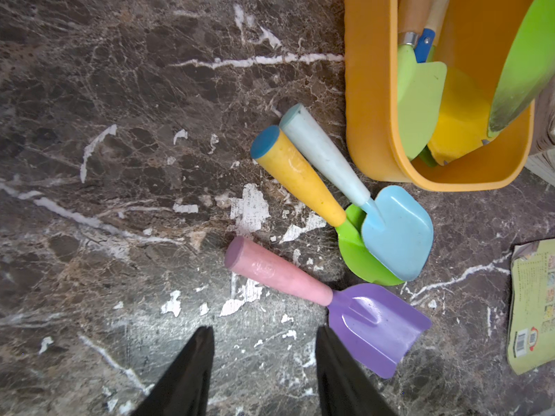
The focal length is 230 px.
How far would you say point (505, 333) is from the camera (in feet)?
1.13

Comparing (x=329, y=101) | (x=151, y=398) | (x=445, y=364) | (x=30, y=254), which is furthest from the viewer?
(x=445, y=364)

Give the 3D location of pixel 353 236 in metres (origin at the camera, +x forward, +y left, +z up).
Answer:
(0.221, -0.070, -0.025)

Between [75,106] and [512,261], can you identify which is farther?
[512,261]

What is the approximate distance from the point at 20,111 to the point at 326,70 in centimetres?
22.6

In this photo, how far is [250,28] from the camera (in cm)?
18.6

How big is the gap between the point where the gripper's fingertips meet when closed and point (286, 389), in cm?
16.1

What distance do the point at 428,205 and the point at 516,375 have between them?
30.5 centimetres

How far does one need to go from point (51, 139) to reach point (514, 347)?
22.39 inches

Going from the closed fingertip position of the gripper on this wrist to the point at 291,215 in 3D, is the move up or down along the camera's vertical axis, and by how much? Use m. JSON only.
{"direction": "up", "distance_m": 0.044}

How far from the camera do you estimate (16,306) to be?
0.14 meters

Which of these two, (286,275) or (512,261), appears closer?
(286,275)

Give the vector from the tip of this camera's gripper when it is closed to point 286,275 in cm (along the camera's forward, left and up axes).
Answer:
(8.7, -1.2, 0.1)

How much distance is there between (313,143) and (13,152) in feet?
0.65

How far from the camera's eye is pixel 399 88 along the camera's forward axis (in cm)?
20.9

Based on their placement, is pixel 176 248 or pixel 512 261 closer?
pixel 176 248

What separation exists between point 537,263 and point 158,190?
19.79 inches

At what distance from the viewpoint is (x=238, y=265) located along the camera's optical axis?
0.16m

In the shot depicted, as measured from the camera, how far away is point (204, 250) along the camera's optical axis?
18.1 cm

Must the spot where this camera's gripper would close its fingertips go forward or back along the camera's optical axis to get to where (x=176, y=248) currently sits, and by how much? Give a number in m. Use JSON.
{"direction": "forward", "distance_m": 0.078}

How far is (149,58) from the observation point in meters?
0.16

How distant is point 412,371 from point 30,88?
0.42 m

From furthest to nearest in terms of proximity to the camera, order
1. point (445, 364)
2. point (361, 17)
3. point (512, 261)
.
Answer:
point (512, 261), point (445, 364), point (361, 17)

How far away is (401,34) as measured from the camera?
202mm

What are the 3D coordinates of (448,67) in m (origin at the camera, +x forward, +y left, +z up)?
(0.261, -0.183, 0.142)

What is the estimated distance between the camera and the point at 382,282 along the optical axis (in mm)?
225

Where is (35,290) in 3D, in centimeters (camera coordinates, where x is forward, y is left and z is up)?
(14.2, 15.7, -5.0)
